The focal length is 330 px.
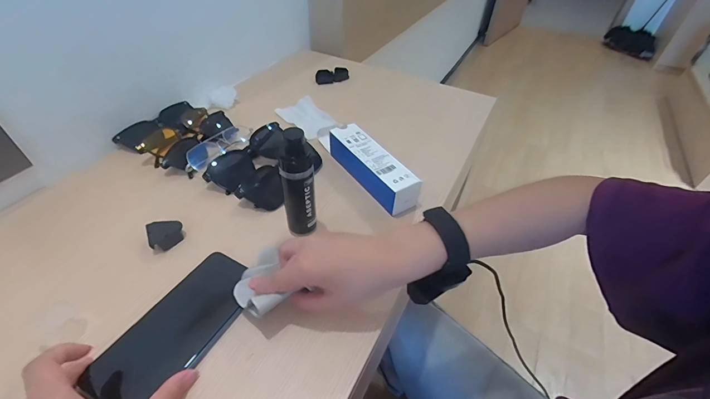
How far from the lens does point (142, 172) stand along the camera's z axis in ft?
1.607

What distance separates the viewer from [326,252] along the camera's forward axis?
306 mm

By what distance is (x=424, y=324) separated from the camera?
0.596m

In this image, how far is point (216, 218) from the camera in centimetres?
43.5

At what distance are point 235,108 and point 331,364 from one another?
50.5 centimetres

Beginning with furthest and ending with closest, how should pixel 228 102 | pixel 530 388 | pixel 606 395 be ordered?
pixel 606 395 → pixel 228 102 → pixel 530 388

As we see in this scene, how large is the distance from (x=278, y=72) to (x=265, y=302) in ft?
1.697

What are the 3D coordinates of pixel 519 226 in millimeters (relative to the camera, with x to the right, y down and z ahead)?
(162, 27, 327)

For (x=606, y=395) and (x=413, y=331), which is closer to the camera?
(x=413, y=331)

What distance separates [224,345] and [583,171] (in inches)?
101.15

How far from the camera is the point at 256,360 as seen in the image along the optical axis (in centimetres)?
31.5

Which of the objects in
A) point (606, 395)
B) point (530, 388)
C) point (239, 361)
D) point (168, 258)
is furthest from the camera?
point (606, 395)

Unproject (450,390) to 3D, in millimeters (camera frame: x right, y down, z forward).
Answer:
(154, 310, 540)

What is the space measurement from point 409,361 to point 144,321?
0.430 metres

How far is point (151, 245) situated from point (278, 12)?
0.738 meters

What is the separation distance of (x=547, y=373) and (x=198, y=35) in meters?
1.469

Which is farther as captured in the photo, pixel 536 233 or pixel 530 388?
pixel 530 388

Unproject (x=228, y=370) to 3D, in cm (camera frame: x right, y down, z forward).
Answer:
(-11.5, 15.7, 30.5)

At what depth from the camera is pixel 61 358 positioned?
0.807 feet

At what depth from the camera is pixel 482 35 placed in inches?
97.22

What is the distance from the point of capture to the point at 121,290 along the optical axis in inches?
13.97

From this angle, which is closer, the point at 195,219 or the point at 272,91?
the point at 195,219

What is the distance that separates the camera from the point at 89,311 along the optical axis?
33.5 centimetres
